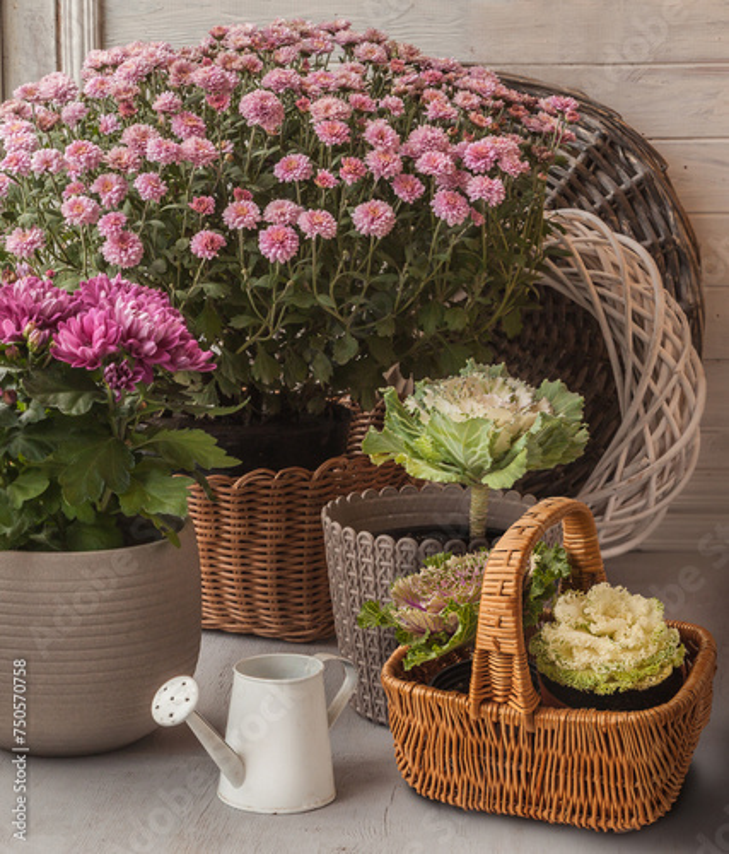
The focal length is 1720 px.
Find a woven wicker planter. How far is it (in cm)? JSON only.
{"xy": [530, 731], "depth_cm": 137.0}
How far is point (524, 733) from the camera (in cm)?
137.4
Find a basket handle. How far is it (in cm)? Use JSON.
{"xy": [507, 600], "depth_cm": 135.5}
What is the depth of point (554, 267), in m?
1.973
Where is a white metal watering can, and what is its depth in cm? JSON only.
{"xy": [268, 730], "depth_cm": 141.9}
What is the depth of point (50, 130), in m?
1.755
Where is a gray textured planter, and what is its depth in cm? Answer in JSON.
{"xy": [391, 561], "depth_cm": 156.7}
